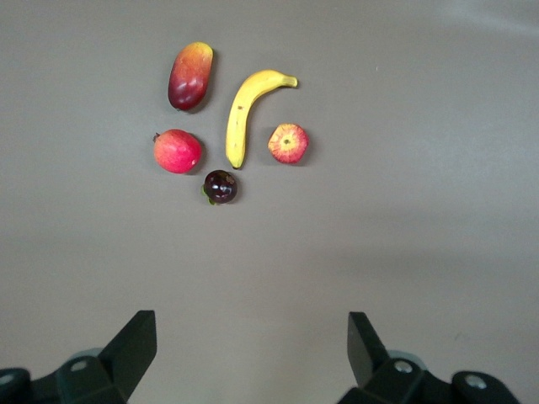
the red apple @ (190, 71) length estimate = 11 cm
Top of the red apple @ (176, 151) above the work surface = 7 cm
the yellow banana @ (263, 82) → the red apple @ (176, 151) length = 19 cm
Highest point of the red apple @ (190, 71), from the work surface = 5 cm
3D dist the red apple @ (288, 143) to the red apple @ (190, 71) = 21 cm
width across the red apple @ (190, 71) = 7 cm
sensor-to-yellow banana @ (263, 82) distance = 56 cm
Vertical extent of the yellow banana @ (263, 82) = 4 cm
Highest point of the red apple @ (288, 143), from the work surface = 7 cm
